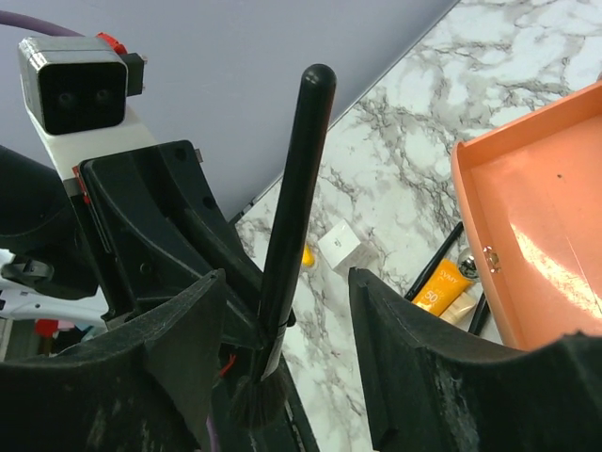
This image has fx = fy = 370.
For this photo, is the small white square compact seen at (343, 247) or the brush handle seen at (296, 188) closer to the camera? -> the brush handle
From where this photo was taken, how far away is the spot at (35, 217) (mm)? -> about 236 mm
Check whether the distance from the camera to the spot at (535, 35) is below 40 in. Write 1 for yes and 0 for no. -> 1
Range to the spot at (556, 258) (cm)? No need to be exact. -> about 23 cm
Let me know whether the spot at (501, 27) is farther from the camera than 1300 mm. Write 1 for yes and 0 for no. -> 0
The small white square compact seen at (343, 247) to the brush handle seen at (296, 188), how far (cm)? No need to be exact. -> about 38 cm
